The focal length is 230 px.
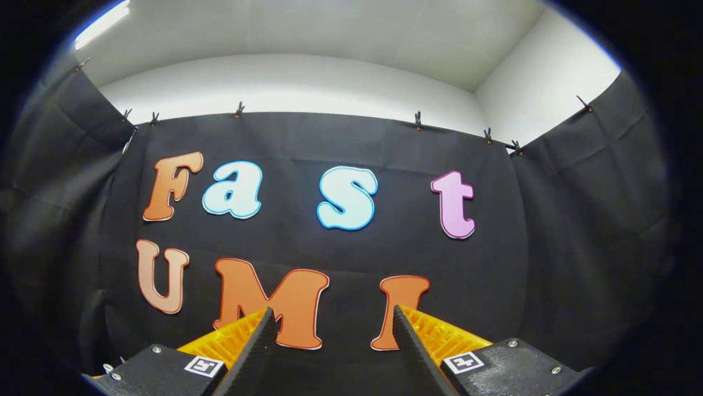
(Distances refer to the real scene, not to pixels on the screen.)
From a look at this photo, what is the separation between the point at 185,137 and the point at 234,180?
1.311 ft

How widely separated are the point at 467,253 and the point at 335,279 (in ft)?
1.47

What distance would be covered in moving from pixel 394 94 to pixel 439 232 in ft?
6.76

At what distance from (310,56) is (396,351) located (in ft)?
10.17

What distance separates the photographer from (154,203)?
25.26 inches

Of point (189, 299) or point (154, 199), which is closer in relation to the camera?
point (189, 299)

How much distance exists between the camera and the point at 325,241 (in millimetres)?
657

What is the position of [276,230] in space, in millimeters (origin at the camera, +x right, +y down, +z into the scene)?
(-223, 108, 656)

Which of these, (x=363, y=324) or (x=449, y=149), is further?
(x=449, y=149)

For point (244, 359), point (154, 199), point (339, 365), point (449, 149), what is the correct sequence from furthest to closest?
point (449, 149)
point (154, 199)
point (339, 365)
point (244, 359)

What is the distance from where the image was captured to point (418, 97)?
7.504 feet

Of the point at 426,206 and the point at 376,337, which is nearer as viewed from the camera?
the point at 376,337

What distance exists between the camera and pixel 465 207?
76.8 centimetres

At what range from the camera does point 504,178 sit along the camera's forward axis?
0.87 m

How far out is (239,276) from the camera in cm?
58.1

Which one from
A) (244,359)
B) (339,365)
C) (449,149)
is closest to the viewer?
(244,359)

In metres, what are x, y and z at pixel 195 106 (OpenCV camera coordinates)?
(-1.428, -1.039, 1.647)

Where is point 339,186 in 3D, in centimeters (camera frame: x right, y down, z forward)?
(-3.7, -4.3, 73.8)

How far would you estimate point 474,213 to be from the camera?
762 millimetres

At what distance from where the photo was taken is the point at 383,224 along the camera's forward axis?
69.9 centimetres

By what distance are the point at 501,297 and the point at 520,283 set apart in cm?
12.6

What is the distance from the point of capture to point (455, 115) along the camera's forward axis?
230.3cm

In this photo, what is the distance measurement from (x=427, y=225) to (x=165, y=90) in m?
2.85
